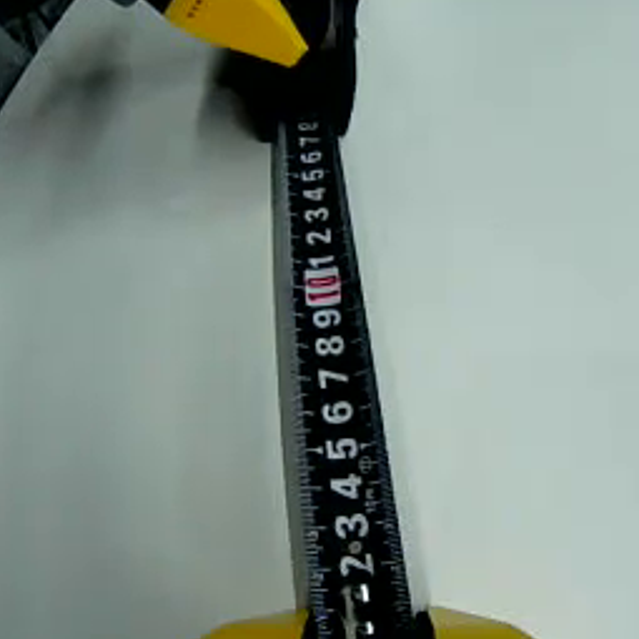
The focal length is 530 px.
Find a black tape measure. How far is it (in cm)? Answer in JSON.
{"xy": [344, 517], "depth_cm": 12.1}
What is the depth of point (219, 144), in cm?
20.3
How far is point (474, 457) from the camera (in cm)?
14.5
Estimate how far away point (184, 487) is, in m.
0.141
